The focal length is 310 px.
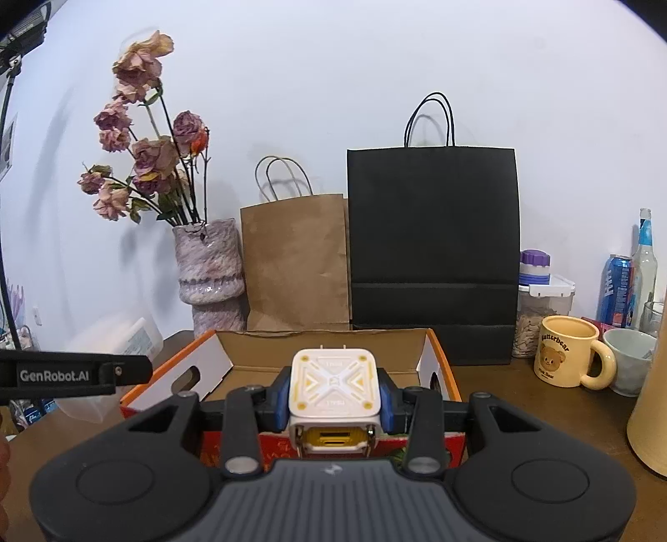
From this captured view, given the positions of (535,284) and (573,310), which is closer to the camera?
(535,284)

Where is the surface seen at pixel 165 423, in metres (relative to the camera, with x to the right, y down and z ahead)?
(-0.049, 0.036, 0.075)

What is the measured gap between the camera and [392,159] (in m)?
0.406

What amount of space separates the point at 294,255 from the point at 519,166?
44.0 cm

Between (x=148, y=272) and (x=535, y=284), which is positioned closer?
(x=535, y=284)

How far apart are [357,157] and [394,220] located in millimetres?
108

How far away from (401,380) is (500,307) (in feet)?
0.599

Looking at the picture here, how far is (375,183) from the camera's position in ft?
1.378

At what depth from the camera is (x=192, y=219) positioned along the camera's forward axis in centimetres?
53.5

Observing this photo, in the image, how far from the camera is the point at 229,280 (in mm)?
544

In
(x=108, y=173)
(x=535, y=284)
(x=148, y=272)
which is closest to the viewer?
(x=535, y=284)

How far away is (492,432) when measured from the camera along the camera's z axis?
6.6cm

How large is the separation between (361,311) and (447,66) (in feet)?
1.572

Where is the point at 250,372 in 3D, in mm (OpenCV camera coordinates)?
(-132, 112, 464)

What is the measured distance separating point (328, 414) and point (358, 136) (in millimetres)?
521

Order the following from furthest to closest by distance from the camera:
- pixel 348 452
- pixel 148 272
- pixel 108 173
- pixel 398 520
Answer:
pixel 148 272, pixel 108 173, pixel 348 452, pixel 398 520

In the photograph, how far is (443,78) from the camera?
43.0 cm

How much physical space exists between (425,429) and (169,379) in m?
0.353

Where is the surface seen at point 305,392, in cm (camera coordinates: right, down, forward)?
(-1.1, 3.6, 11.6)

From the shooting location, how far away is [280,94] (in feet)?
1.663

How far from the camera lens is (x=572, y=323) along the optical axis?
37.8 centimetres

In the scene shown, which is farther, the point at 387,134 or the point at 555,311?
the point at 387,134

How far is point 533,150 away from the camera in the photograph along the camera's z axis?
0.429 metres
